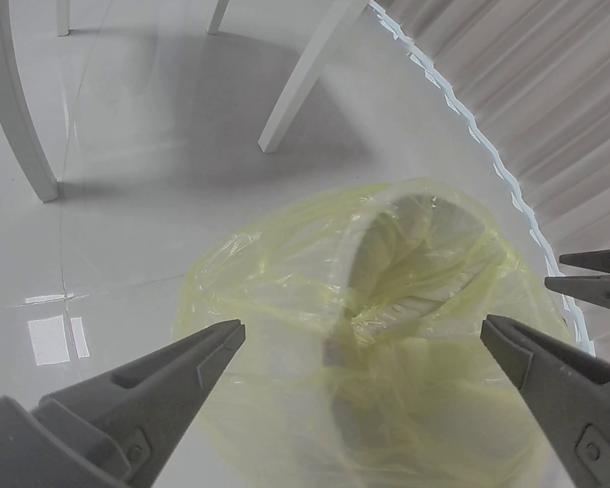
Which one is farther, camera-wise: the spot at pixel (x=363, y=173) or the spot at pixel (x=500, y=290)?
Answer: The spot at pixel (x=363, y=173) is the farther one.
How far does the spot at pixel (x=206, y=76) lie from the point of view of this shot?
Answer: 17.4 inches from the camera.
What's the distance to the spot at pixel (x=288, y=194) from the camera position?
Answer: The spot at pixel (x=288, y=194) sits about 16.9 inches away.
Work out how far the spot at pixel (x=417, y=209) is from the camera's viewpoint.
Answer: The spot at pixel (x=417, y=209) sits about 7.0 inches away.
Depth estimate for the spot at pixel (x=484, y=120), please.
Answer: I'd estimate 39.8 inches.
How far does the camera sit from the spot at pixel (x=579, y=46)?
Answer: Close to 20.0 inches.
